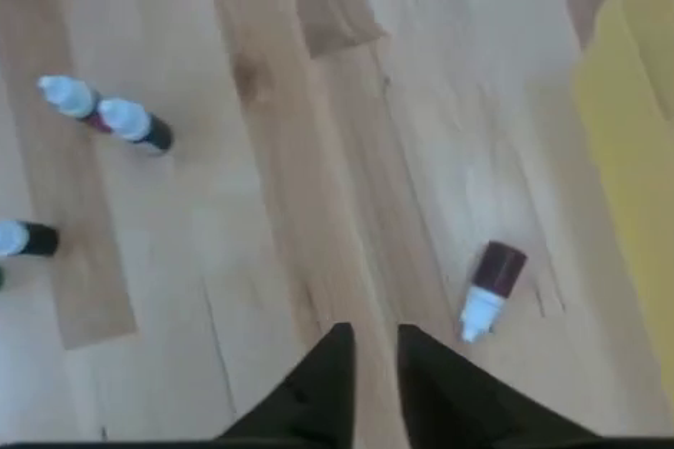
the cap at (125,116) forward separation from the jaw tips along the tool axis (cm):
13
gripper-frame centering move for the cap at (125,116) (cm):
left by 11, then up by 4
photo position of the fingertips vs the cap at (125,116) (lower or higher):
lower
